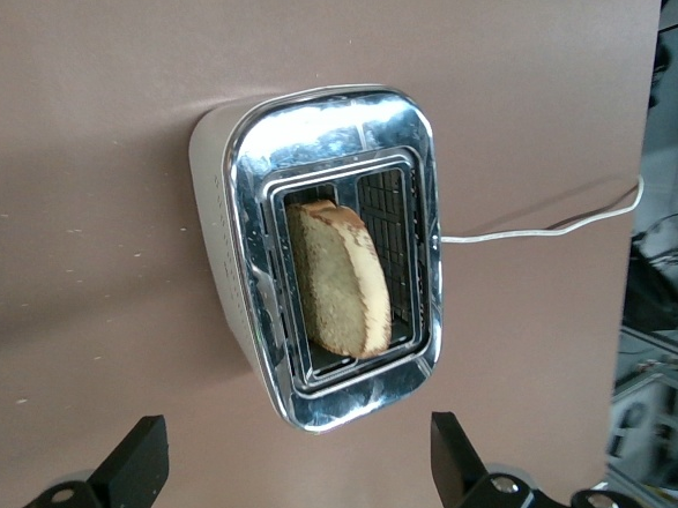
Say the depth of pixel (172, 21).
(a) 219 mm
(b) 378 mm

b

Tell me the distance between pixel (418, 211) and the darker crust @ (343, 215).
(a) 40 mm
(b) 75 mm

b

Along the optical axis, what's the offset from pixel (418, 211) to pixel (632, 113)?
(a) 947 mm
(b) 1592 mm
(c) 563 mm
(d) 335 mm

d

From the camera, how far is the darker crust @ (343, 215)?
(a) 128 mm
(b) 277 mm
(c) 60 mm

b

